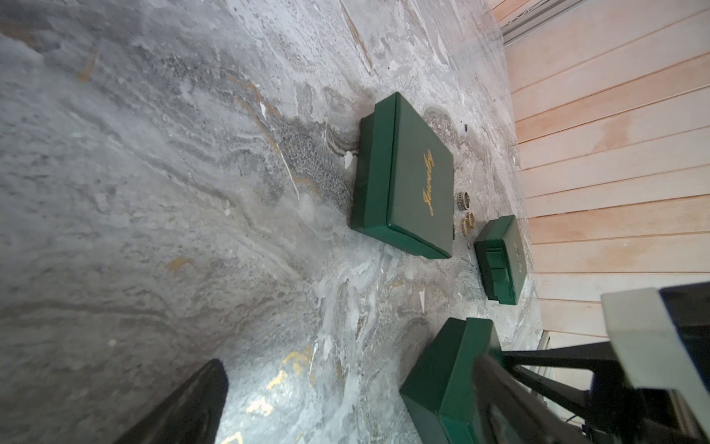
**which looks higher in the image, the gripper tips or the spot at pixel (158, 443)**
the gripper tips

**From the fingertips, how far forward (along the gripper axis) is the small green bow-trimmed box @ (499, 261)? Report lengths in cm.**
18.4 centimeters

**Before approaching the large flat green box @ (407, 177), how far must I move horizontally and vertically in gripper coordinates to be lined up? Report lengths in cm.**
right: 3.6 centimeters / up: 4.5 centimeters

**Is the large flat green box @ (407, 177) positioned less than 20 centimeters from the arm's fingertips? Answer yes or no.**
yes

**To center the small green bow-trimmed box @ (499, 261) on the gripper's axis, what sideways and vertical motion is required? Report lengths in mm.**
right: 179 millimeters / down: 80 millimeters

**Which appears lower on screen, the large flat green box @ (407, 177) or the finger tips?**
the finger tips

